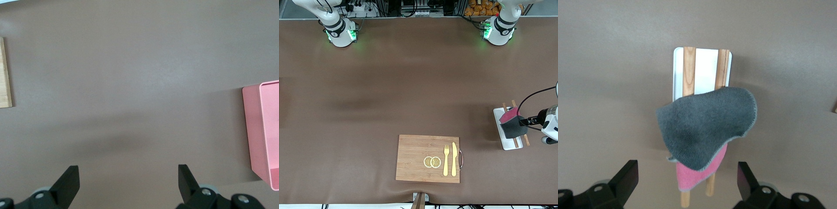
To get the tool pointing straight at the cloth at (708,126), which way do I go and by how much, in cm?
right by 2.3 centimeters / up by 3.2 centimeters

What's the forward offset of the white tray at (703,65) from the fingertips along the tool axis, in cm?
about 15.8 centimeters

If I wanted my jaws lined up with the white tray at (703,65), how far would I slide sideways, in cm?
right by 1.9 centimeters

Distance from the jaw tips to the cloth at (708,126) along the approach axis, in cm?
about 5.3 centimeters

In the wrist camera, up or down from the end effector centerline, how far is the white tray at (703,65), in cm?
up by 12.4 centimeters

